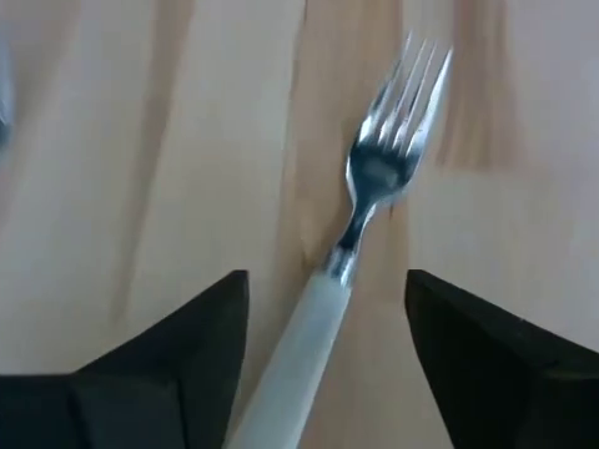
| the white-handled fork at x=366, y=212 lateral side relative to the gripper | right |
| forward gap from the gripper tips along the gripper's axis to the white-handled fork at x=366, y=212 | 1 inch |
